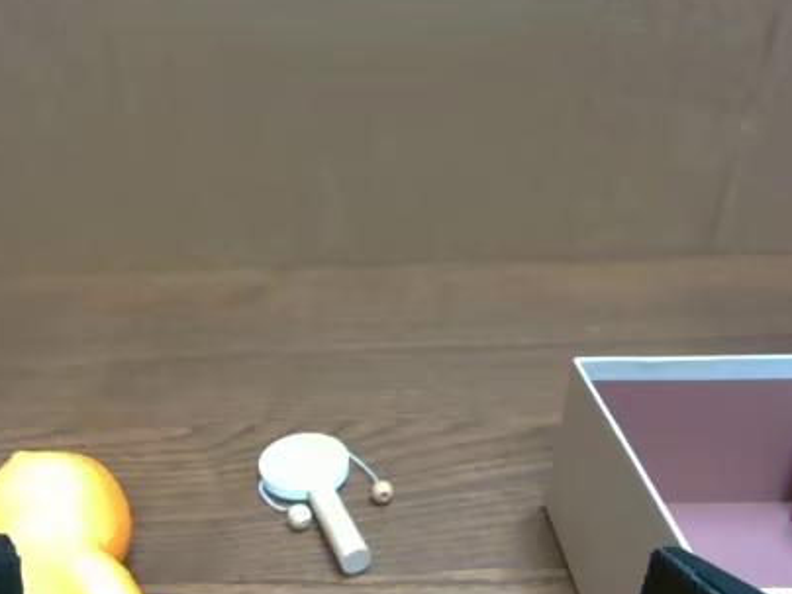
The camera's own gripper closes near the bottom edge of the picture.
find the forward offset of the wooden handle from the fingertips along the approach axis
Answer in inches. Digits only. Answer: 6.4
Say whether the orange toy is left of the gripper. Answer: yes
How far is the orange toy beyond where the jaws currently end, along the gripper axis? Answer in inches. Digits only. Answer: 5.4
